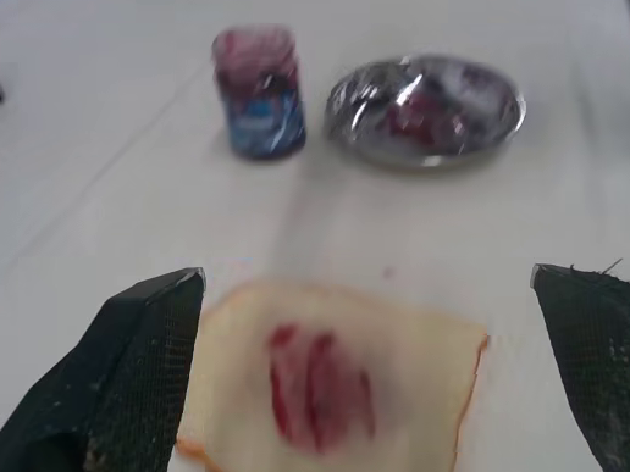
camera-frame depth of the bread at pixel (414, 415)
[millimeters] 201 mm
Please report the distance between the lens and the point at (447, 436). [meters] 0.194 m
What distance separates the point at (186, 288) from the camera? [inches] 3.6 in
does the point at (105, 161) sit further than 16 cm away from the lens yes
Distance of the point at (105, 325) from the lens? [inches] 2.8 in
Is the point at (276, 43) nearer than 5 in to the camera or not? no
